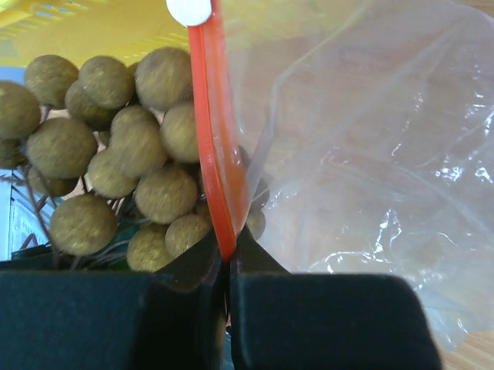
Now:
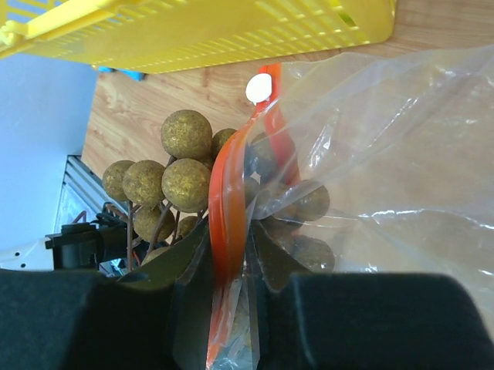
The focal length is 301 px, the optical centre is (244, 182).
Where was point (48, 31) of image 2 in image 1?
out of view
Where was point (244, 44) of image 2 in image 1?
hidden
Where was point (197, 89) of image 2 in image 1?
hidden
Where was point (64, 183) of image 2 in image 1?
[12, 199]
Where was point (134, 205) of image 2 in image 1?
moved
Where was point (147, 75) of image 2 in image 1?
hidden
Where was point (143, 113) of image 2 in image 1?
hidden
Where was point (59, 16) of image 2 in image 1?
out of view
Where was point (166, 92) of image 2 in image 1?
hidden
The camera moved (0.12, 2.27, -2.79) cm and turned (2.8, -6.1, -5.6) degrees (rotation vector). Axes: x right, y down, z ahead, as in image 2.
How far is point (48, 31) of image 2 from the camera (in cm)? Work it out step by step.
In image 1: out of view, so can't triangulate
Depth by eye ≈ 24.4 cm
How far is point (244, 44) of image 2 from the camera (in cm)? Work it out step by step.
In image 1: hidden, so can't triangulate
Depth by eye ≈ 31.0 cm
